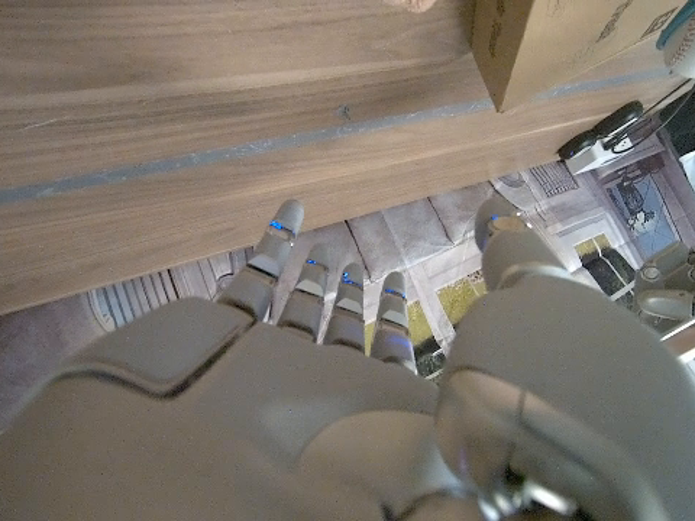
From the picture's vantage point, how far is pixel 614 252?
2.369ft

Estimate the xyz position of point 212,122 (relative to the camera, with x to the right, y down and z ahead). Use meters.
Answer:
(-0.110, -0.104, 0.275)

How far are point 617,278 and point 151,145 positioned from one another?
0.87m

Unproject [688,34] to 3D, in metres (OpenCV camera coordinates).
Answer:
(0.324, -0.199, 0.291)

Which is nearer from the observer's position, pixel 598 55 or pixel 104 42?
pixel 104 42

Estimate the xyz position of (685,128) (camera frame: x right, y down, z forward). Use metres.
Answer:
(1.337, -0.484, 1.199)

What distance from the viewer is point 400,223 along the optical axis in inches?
25.14

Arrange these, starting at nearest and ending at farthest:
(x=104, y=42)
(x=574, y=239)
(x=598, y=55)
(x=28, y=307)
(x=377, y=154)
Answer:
1. (x=104, y=42)
2. (x=598, y=55)
3. (x=377, y=154)
4. (x=28, y=307)
5. (x=574, y=239)

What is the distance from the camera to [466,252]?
637 mm

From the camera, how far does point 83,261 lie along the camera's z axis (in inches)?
16.08

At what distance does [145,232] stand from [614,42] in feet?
1.61

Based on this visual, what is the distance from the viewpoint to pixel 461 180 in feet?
2.10

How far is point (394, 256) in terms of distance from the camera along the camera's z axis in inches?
24.20

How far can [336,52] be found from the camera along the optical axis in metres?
0.25

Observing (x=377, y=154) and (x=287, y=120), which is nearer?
(x=287, y=120)

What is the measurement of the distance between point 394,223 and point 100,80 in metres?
0.49

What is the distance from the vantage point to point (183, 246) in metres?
0.47

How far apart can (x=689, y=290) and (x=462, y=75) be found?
0.27 m

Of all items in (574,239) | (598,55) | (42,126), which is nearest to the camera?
(42,126)

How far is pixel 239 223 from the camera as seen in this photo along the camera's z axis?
46.7cm

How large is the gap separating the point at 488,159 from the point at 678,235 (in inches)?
24.42

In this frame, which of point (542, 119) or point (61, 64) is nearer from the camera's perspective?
point (61, 64)

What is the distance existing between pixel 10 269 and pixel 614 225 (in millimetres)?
1104
